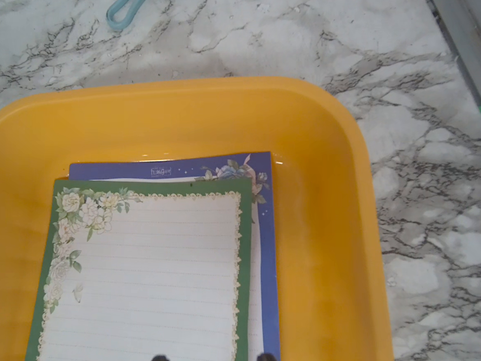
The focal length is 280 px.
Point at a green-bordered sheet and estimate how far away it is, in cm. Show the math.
Location: (146, 296)
Opposite edges: (32, 319), (247, 323)
Apparent size = √((247 − 32)² + (323 − 319)²) = 215 px
Physical size ≈ 16.6 cm
Depth = focal length × physical size ÷ apparent size = 280 × 16.6 ÷ 215 = 21.6 cm
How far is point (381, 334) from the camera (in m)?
0.127
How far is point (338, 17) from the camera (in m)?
0.239
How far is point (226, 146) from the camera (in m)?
0.214
